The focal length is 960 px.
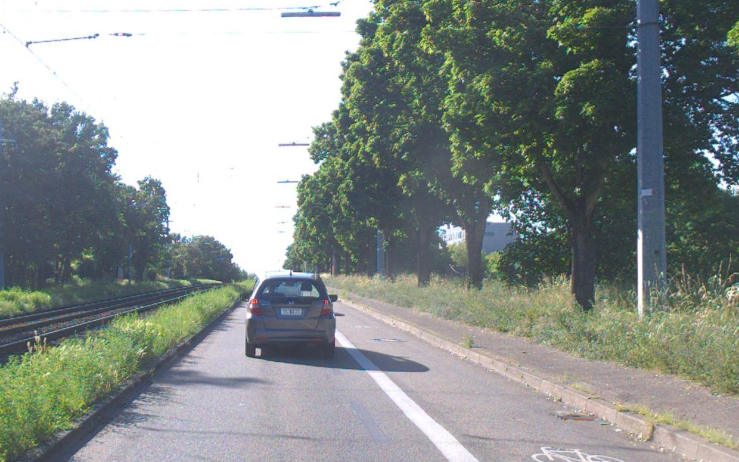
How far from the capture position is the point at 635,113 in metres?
19.6

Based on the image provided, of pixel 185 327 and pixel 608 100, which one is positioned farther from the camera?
pixel 185 327

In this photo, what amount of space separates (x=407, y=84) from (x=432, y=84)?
3.96 ft

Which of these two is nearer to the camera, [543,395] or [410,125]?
[543,395]

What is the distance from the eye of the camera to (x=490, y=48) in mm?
23599

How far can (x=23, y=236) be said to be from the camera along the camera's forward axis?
6279 cm

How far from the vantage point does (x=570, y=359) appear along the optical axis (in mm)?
15810

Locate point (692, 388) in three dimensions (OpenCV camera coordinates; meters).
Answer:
(3.86, 1.81, 11.79)

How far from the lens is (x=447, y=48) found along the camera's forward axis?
889 inches

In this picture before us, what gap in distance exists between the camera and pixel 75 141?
69.1 meters

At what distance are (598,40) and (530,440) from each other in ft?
41.4

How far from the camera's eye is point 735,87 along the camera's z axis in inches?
854

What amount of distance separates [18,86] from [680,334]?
5858cm

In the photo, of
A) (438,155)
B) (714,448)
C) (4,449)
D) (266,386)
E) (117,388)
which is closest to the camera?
(4,449)

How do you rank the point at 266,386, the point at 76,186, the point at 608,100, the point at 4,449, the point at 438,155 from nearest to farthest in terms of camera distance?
the point at 4,449
the point at 266,386
the point at 608,100
the point at 438,155
the point at 76,186

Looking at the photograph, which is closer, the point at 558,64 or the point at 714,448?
the point at 714,448

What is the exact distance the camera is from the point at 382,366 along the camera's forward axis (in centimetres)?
1572

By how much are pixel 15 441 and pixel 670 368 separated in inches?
373

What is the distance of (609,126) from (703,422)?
12707 mm

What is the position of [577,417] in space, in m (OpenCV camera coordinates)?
(2.29, 1.96, 10.73)

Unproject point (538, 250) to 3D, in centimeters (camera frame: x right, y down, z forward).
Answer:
(708, 79, 4109)

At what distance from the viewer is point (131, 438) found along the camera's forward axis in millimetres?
8592

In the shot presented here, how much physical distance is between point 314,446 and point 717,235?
196 ft
